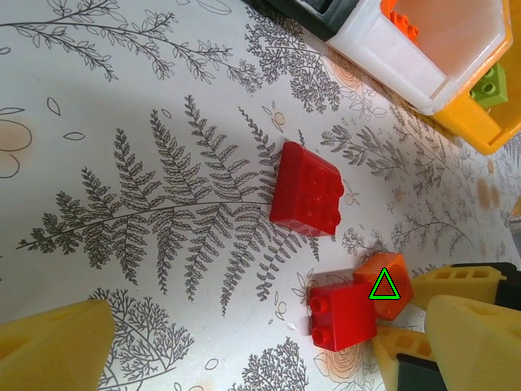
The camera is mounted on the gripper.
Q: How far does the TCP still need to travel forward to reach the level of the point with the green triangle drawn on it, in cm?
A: 8.3 centimeters.
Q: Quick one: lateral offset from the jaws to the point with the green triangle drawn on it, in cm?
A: Right by 7.3 centimeters.
